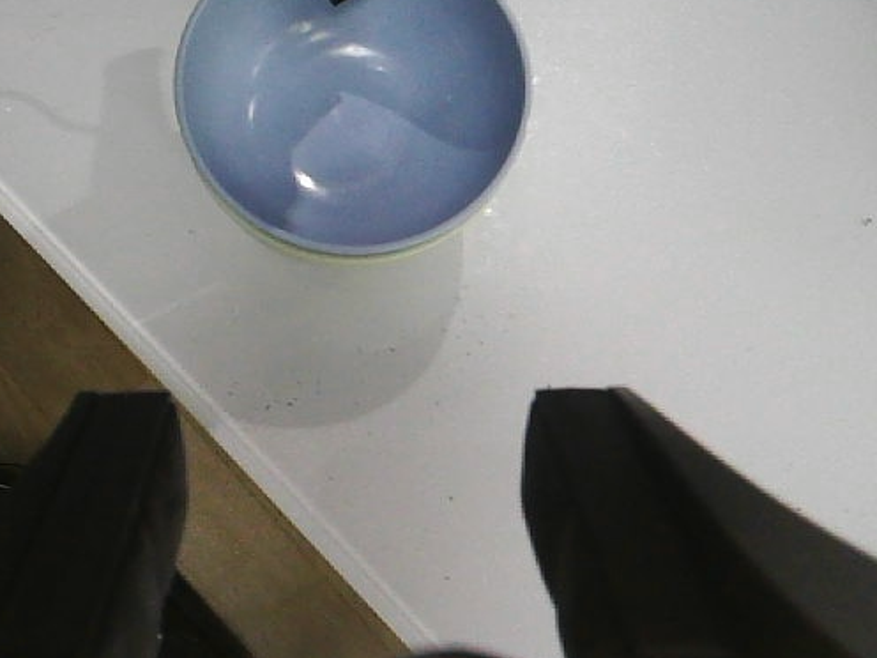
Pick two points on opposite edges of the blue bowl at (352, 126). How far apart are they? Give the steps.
Actual span: about 13.4 cm
Edges: (184, 135), (523, 55)
Apparent span = sqrt((523 - 184)^2 + (135 - 55)^2) = 348 px
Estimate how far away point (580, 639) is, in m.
0.09
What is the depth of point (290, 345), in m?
0.37
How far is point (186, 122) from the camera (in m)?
0.33
